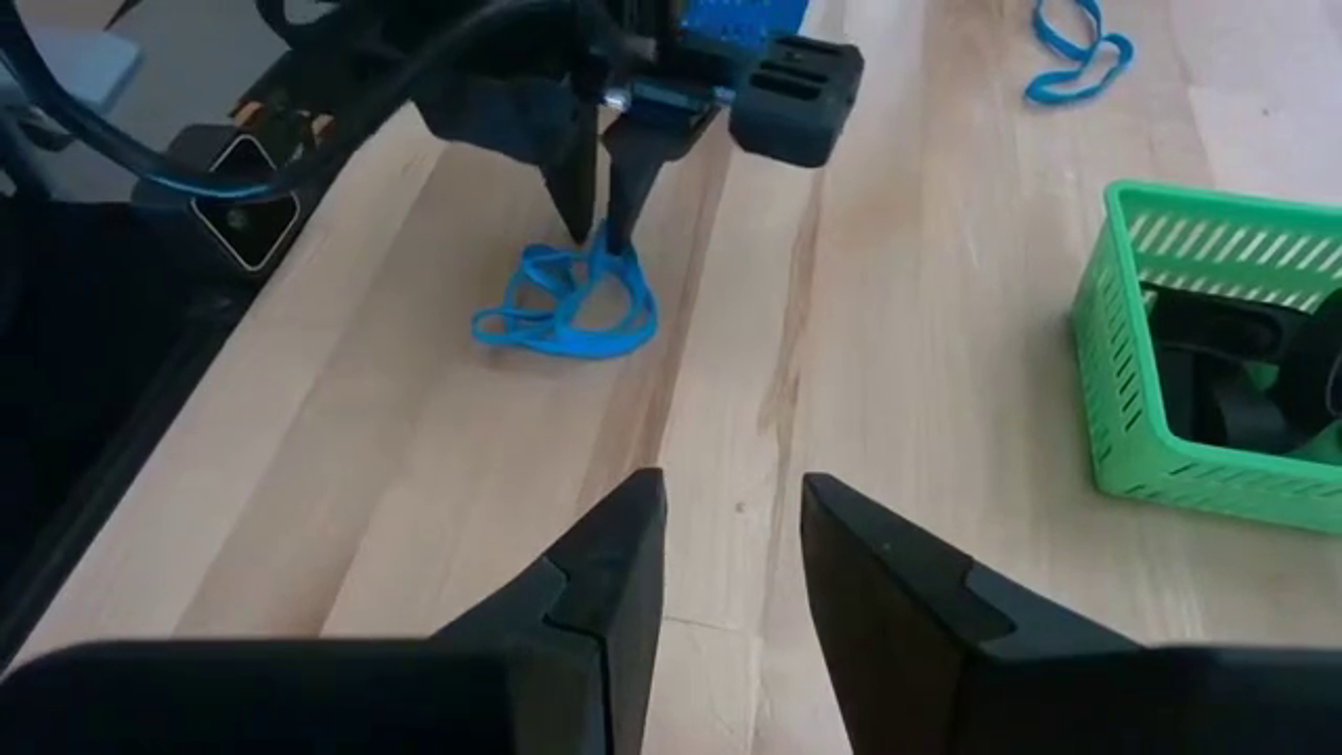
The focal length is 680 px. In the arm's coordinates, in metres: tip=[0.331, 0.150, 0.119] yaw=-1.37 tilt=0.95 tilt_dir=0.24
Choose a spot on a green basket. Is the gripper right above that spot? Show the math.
Green basket: pixel (1242, 248)
Where the gripper would land: (729, 660)
Error right in the picture ~ 0.197 m
Error up in the picture ~ 0.136 m
Picture right, in the arm's axes = (cos(yaw), sin(yaw)) = (cos(-1.37), sin(-1.37)) = (0.199, -0.980)
Picture up, in the arm's axes = (-sin(yaw), cos(yaw)) = (0.980, 0.199)
Move = error right * picture right + error up * picture up = 0.197 * (0.199, -0.980) + 0.136 * (0.980, 0.199) = (0.172, -0.166) m
Goal = tip + move = (0.331, 0.150) + (0.172, -0.166) = (0.503, -0.016) m
Length of the move = sqrt(0.172**2 + (-0.166)**2) = 0.239 m
Lined up (within 0.02 m)? 0.239 >= 0.02, so no
